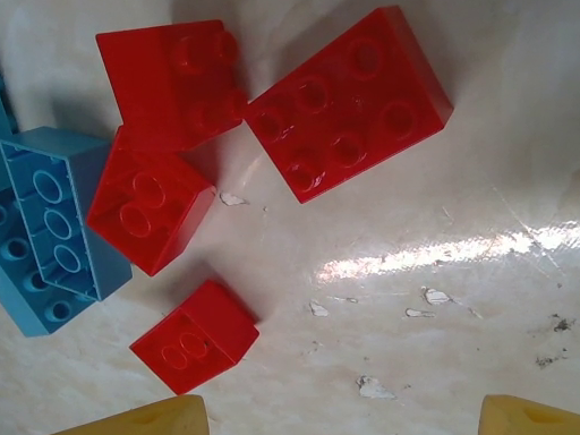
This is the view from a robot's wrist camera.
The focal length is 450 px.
- After a top-bottom mirror of this image, would the blue brick @ (54, 164) sit in the right or left half?
= left
- If detections are sorted by top-left-origin y in ascending order, which comes first, the red lego @ (178, 95) or the blue brick @ (54, 164)?
= the red lego
- From the camera's view, to catch the red lego @ (178, 95) before it topples sideways into the blue brick @ (54, 164), put the support on its left or right side?
= left
